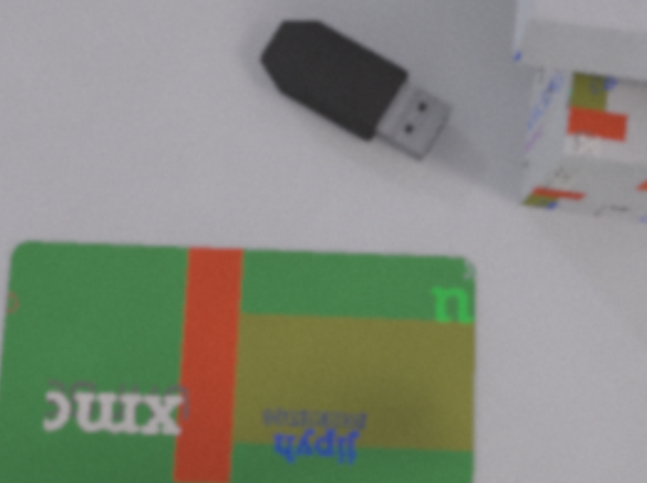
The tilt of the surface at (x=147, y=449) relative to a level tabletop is 0°.
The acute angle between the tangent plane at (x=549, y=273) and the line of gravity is 90°.
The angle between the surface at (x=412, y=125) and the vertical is 90°.
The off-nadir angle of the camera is 13°.
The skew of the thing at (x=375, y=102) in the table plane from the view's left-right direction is 31°.
